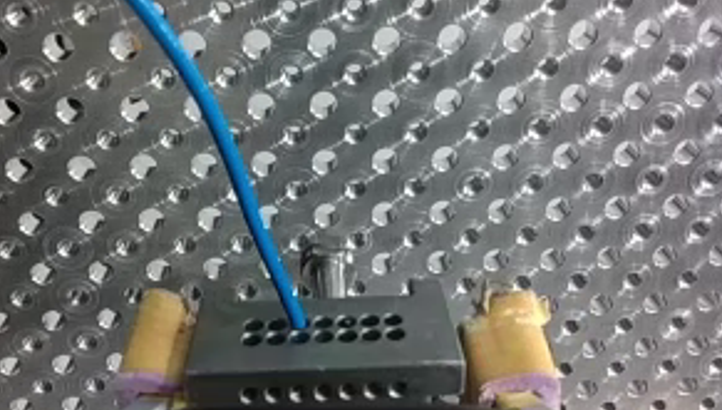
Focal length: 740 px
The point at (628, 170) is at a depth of 0.255 metres.
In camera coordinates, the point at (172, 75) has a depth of 0.230 metres.
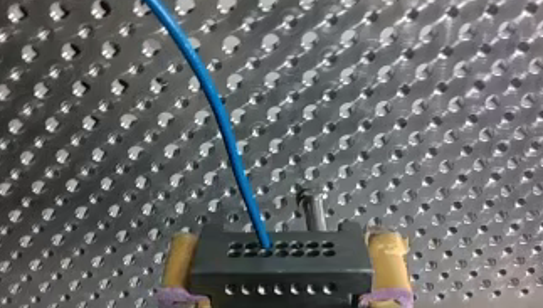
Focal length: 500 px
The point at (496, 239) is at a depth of 0.328 metres.
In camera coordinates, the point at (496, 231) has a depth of 0.324 metres.
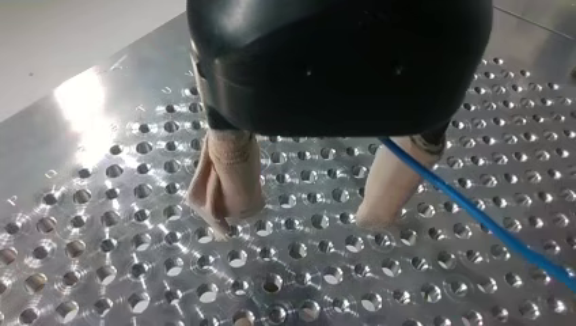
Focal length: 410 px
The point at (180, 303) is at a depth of 0.177 metres.
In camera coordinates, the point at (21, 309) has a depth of 0.170 metres.
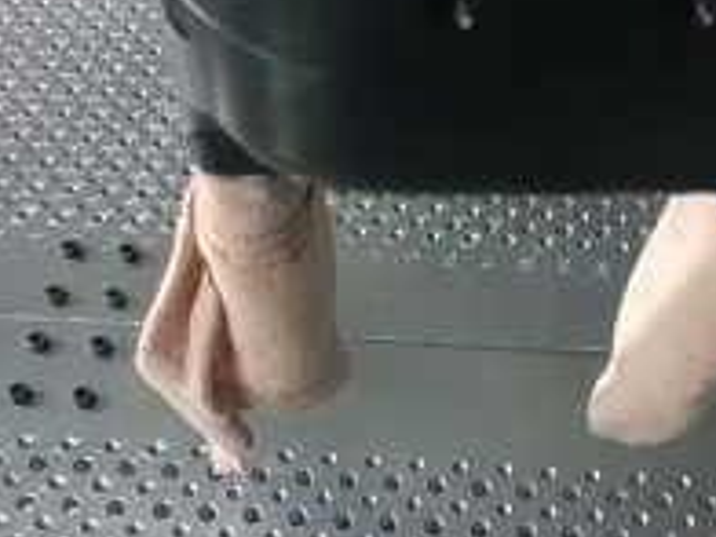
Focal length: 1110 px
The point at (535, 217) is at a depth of 0.596 metres.
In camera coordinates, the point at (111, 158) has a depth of 0.635 metres.
